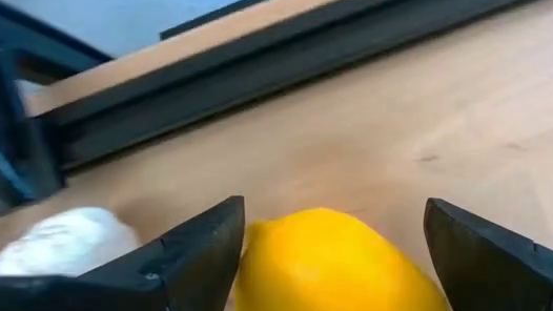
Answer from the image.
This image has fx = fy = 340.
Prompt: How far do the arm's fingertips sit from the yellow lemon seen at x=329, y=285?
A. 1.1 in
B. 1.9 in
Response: A. 1.1 in

